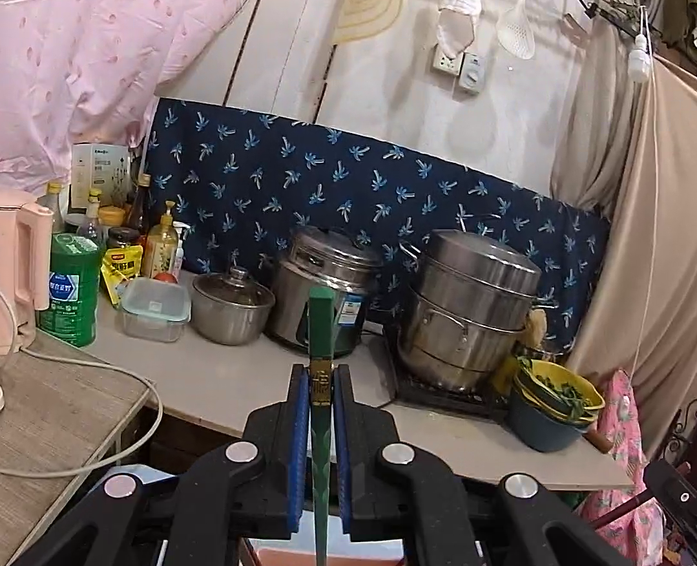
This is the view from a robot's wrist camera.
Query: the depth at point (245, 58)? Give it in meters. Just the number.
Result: 1.071
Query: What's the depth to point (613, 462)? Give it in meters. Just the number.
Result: 0.779
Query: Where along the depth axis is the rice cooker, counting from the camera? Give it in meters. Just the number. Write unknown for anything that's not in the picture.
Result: 0.877
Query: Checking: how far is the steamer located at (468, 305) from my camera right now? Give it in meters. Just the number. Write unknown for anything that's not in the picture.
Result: 0.788
